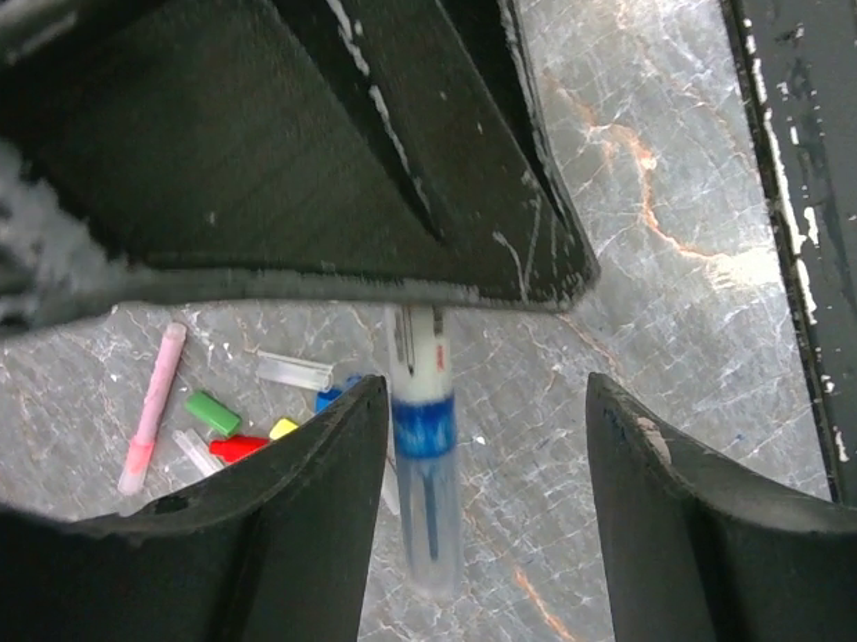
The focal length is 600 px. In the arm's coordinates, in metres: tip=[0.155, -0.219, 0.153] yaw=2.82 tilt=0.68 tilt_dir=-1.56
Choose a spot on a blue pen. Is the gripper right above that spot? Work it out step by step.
Blue pen: pixel (420, 357)
Going straight down, the gripper lands at: (484, 386)
Error right in the picture ~ 0.001 m
Error up in the picture ~ 0.022 m
Picture right, in the arm's axes = (cos(yaw), sin(yaw)) = (cos(2.82), sin(2.82)) = (-0.949, 0.316)
Picture up, in the arm's axes = (-sin(yaw), cos(yaw)) = (-0.316, -0.949)
Move = error right * picture right + error up * picture up = 0.001 * (-0.949, 0.316) + 0.022 * (-0.316, -0.949) = (-0.008, -0.021) m
Goal = tip + move = (0.155, -0.219) + (-0.008, -0.021) = (0.147, -0.240) m
Length of the move = sqrt((-0.008)**2 + (-0.021)**2) = 0.022 m
Lined up (within 0.02 m)? 0.022 >= 0.02, so no
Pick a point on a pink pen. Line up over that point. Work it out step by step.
Pink pen: pixel (130, 483)
Going straight down, the gripper lands at: (484, 386)
Error right in the picture ~ -0.263 m
Error up in the picture ~ -0.138 m
Picture right, in the arm's axes = (cos(yaw), sin(yaw)) = (cos(2.82), sin(2.82)) = (-0.949, 0.316)
Picture up, in the arm's axes = (-sin(yaw), cos(yaw)) = (-0.316, -0.949)
Move = error right * picture right + error up * picture up = -0.263 * (-0.949, 0.316) + (-0.138) * (-0.316, -0.949) = (0.293, 0.048) m
Goal = tip + move = (0.155, -0.219) + (0.293, 0.048) = (0.448, -0.171) m
Length of the move = sqrt(0.293**2 + 0.048**2) = 0.297 m
Lined up already (within 0.02 m)? 0.297 >= 0.02, so no
